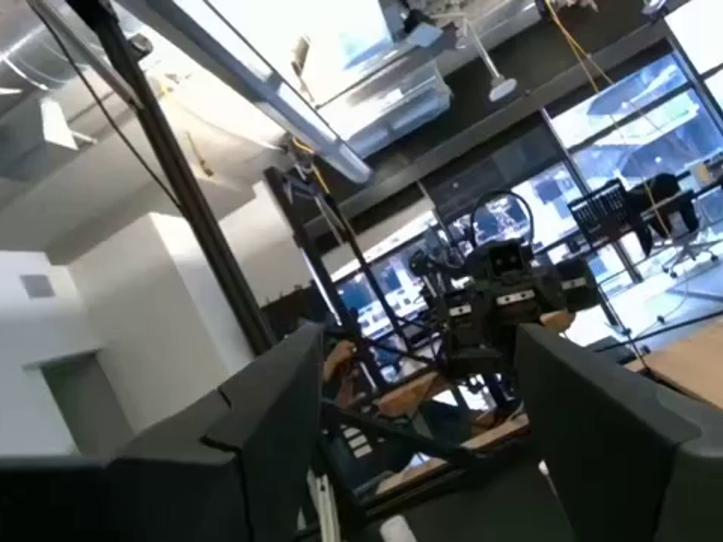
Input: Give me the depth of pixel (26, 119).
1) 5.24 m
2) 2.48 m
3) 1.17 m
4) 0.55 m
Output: 2
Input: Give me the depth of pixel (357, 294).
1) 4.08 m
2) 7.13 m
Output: 1
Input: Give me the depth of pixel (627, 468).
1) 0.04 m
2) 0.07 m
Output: 2
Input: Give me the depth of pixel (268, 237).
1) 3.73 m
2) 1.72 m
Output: 1
